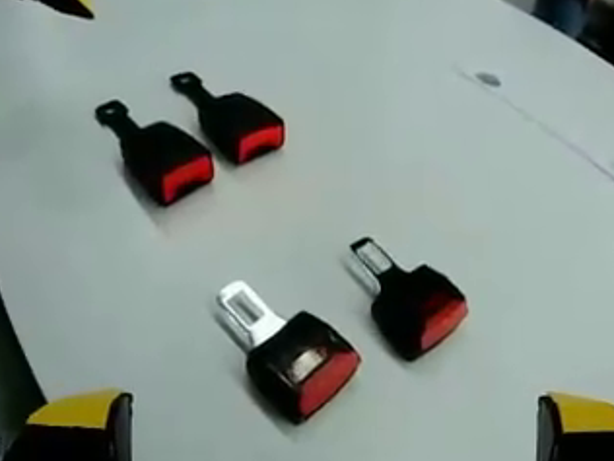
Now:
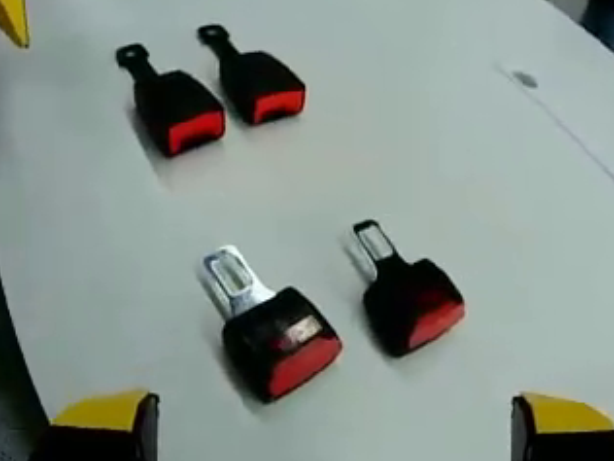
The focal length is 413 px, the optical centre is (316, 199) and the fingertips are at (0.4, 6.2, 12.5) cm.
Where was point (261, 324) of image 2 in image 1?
[282, 350]
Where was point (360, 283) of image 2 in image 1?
[365, 297]
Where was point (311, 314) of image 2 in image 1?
[328, 333]
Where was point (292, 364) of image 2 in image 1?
[316, 383]
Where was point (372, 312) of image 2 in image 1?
[381, 323]
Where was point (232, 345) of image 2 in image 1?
[256, 374]
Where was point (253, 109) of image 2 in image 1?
[237, 149]
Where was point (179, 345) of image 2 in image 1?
[206, 381]
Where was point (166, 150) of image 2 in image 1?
[160, 200]
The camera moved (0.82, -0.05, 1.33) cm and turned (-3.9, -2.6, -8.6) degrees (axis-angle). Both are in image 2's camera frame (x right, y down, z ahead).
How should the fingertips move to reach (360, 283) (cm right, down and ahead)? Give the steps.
In image 1: (365, 297)
Lens distortion: small
Corrected for the turn = (365, 297) rotated by (3.9, 2.6, 8.6) degrees = (370, 276)
Parallax in x = 370 - 360 = 10 px
Pixels from centre = 370 - 316 = 54 px
Depth = (focal length * move right - pixels from centre * move ahead) / parallax = (413 * 0.82 - 54 * 1.33) / 10 = (338.66 - 71.82) / 10 = 266.84 / 10 = 26.7 cm
Right of the camera = (x - centre x) * depth / focal length = (360 - 316) * 26.7 / 413 = 2.8 cm
Down from the camera = (y - centre y) * depth / focal length = (283 - 199) * 26.7 / 413 = 5.4 cm
From the fingertips = (right, down, depth) - fingertips = (2.8, 5.4, 26.7) - (0.4, 6.2, 12.5) = (2.4, -0.8, 14.2) cm
Between the fingers? no
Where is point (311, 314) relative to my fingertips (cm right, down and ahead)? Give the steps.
In image 1: (328, 333)
Lens distortion: too large to triangulate
Depth: about 20.9 cm
Right of the camera: about -0.3 cm
Down from the camera: about 6.0 cm
From the fingertips = (right, down, depth) - fingertips = (-0.3, 6.0, 20.9) - (0.4, 6.2, 12.5) = (-0.7, -0.2, 8.4) cm
Between the fingers? no
